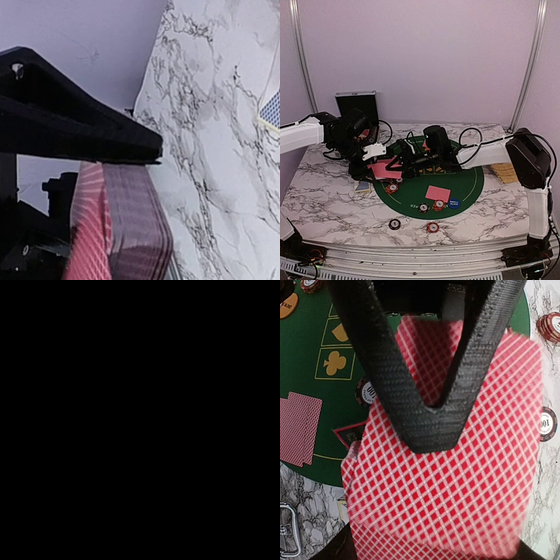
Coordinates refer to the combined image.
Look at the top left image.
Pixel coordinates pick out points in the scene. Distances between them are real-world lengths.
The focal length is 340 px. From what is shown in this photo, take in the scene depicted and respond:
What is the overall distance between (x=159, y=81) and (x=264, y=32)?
24.1 centimetres

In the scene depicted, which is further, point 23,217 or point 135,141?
point 23,217

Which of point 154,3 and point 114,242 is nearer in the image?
point 114,242

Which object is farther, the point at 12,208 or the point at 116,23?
the point at 116,23

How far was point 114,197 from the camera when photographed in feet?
0.308

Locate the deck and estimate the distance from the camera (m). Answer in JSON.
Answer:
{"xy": [131, 245], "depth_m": 0.080}

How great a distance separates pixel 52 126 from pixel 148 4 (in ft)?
1.616

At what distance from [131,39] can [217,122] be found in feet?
0.994

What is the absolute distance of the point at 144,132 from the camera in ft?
0.396

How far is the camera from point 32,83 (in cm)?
13.6

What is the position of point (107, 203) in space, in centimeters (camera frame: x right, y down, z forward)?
(-0.9, 1.7, 9.2)

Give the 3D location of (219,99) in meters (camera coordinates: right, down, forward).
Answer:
(0.079, -0.040, 0.333)

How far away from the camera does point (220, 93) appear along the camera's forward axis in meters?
0.334

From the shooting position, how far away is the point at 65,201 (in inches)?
17.52

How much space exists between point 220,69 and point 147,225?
280 mm

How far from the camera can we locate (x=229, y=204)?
0.298 m

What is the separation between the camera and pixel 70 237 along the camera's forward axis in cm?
16.6

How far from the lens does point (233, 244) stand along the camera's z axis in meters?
0.283
